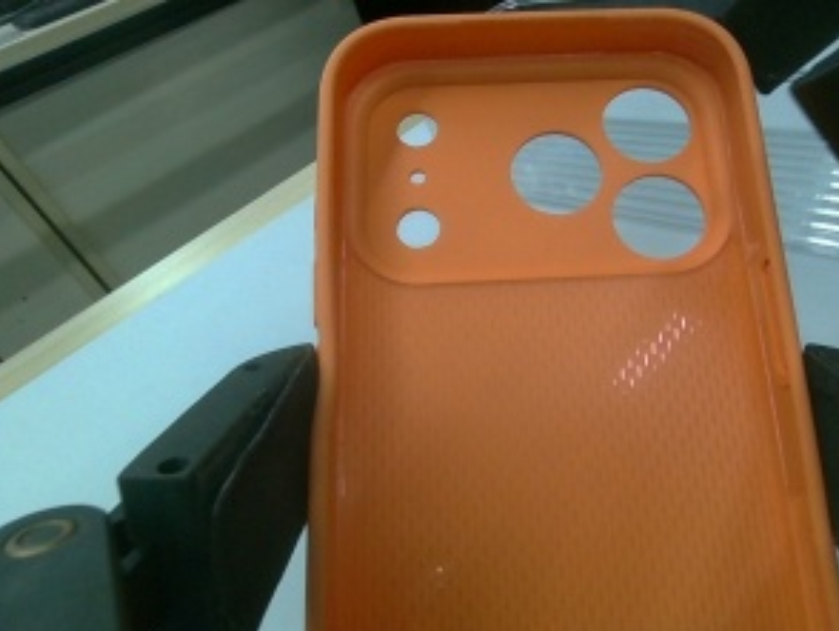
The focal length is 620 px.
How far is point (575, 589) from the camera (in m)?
0.085
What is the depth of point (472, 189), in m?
0.101
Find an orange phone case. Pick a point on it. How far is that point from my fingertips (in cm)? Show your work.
Where the fingertips would meet: pixel (550, 383), depth: about 11.4 cm
Orange phone case: pixel (569, 521), depth: about 8.8 cm
Forward = object depth - fingertip depth = 8.8 - 11.4 = -2.6 cm
Right of the fingertips: about 0.1 cm
Down from the fingertips: about 1.8 cm
Straight-line distance = sqrt(forward^2 + right^2 + down^2) = sqrt((-2.6)^2 + 0.1^2 + 1.8^2) = 3.2 cm
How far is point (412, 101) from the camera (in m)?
0.104
